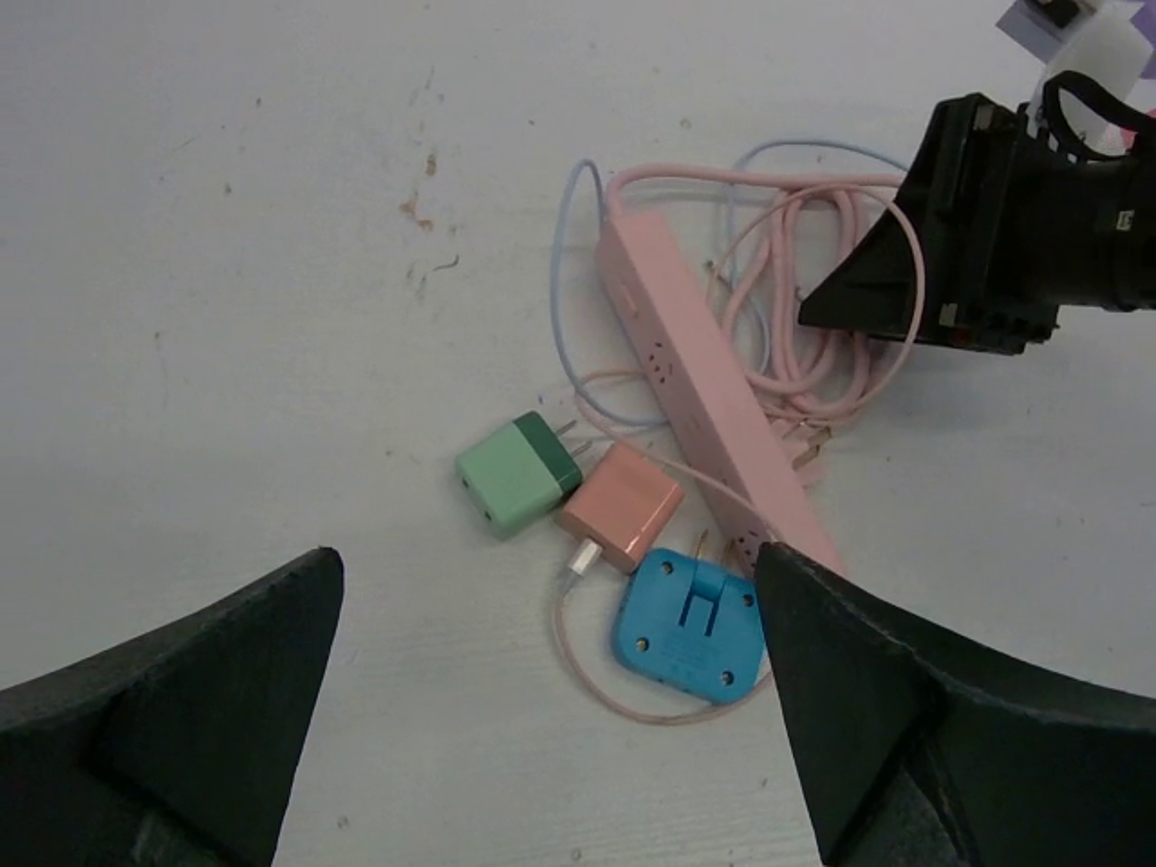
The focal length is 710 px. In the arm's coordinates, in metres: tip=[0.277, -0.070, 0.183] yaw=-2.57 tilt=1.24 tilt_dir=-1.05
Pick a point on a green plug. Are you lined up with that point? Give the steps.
Green plug: at (515, 481)
Where the gripper would land if it went straight down: (506, 647)
Error right in the image ≈ 0.000 m
Error up in the image ≈ 0.067 m
Image right, in the arm's axes = (cos(yaw), sin(yaw)) = (cos(-2.57), sin(-2.57)) = (-0.841, -0.541)
Image up, in the arm's axes = (-sin(yaw), cos(yaw)) = (0.541, -0.841)
Move = error right × image right + error up × image up = 0.000 × (-0.841, -0.541) + 0.067 × (0.541, -0.841) = (0.036, -0.056) m
Target = tip + move = (0.277, -0.070) + (0.036, -0.056) = (0.313, -0.126) m
Distance to move = √(0.036² + (-0.056)²) = 0.067 m
Lined up (within 0.02 m)? 0.067 ≥ 0.02, so no
